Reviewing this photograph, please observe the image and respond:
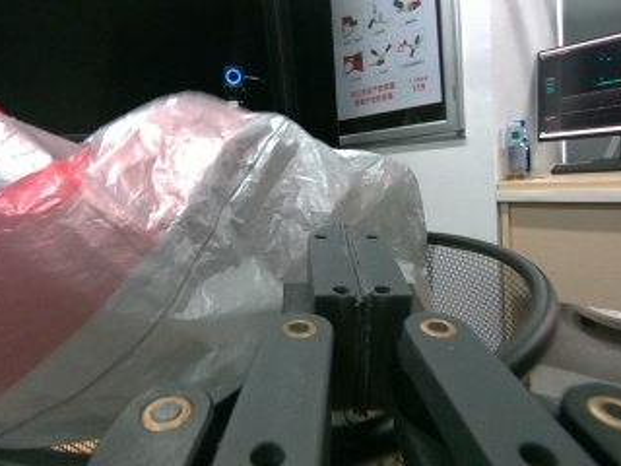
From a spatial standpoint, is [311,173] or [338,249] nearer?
[338,249]

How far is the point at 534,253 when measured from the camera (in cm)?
147.3

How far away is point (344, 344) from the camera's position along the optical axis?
0.282 ft

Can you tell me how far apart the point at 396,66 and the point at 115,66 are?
101.1 centimetres

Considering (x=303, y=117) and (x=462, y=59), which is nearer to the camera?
(x=462, y=59)

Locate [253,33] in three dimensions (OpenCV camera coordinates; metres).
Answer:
(-0.230, -0.797, 1.680)

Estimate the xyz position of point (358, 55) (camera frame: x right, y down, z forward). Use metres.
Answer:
(0.195, -0.733, 1.737)

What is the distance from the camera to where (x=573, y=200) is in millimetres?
1327

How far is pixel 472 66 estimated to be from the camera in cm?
145.8

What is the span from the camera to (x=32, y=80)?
1.159 meters

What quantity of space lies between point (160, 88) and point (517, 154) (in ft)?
4.172

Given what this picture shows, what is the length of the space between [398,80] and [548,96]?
616mm

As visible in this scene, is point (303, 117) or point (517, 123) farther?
point (303, 117)

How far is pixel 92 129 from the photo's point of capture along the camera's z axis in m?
1.279

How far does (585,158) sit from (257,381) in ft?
7.513

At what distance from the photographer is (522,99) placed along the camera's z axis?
161.7 cm

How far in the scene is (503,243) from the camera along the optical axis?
153.7cm
